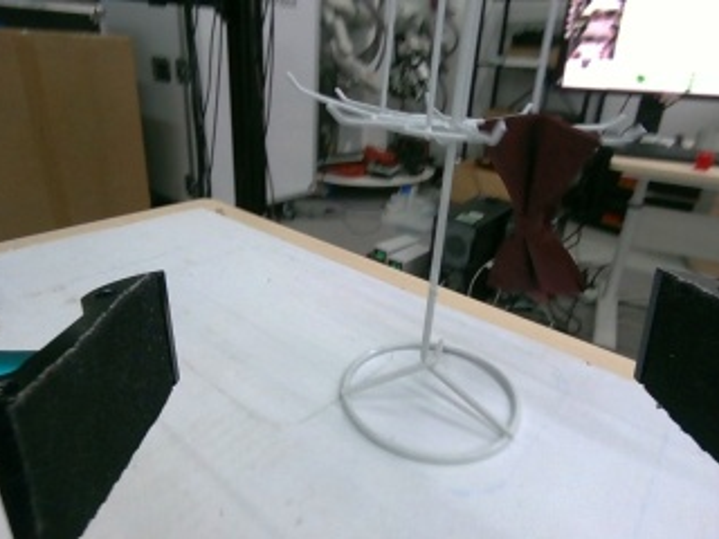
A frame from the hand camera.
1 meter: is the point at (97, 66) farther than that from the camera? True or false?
True.
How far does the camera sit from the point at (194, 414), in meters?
0.348
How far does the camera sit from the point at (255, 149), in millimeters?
1506
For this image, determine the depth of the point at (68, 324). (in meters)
0.444
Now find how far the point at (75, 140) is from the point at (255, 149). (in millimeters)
798
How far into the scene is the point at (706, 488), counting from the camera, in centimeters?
31.0
